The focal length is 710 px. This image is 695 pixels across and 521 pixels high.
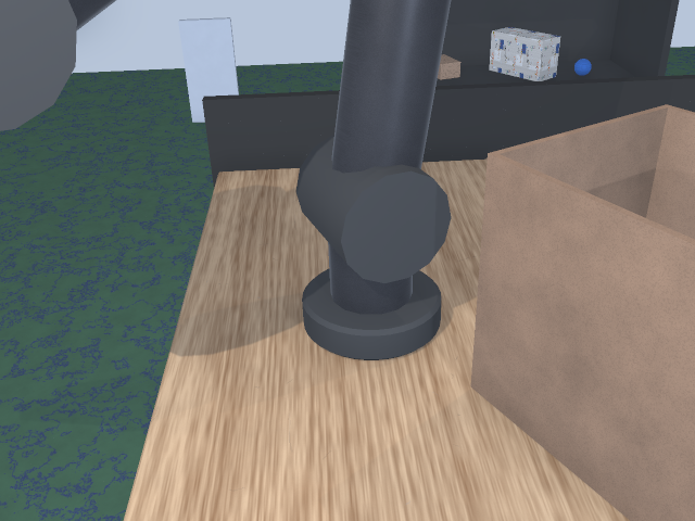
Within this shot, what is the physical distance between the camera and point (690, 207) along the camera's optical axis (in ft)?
2.001

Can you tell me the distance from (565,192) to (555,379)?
5.78 inches

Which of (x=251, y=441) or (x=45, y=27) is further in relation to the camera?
(x=251, y=441)

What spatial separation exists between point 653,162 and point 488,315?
208 millimetres

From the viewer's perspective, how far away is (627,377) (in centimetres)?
46.3

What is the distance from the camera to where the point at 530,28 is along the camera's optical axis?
5.970 feet

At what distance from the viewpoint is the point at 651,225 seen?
16.29 inches

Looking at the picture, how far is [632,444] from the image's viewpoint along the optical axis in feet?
1.561

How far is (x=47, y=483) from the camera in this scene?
157.9 cm

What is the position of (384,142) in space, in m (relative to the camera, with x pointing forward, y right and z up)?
(0.595, 0.031, 0.099)

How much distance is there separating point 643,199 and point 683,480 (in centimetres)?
27.9

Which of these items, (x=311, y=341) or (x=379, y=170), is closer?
(x=379, y=170)

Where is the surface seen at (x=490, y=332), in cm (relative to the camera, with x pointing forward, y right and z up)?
(58.1, 11.7, -5.9)

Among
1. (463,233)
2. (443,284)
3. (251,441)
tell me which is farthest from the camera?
(463,233)

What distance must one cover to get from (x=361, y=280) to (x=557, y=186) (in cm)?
23.7

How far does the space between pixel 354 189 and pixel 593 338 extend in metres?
0.227

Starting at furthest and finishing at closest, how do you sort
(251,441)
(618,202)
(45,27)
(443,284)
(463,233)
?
(463,233), (443,284), (618,202), (251,441), (45,27)

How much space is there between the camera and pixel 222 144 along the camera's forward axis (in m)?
1.070

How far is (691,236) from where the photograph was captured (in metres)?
0.617

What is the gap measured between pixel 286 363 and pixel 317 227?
5.19 inches

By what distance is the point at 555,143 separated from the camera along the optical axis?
0.546 metres

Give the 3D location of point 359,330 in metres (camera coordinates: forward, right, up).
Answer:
(0.654, 0.012, -0.065)

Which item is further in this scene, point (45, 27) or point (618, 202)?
point (618, 202)
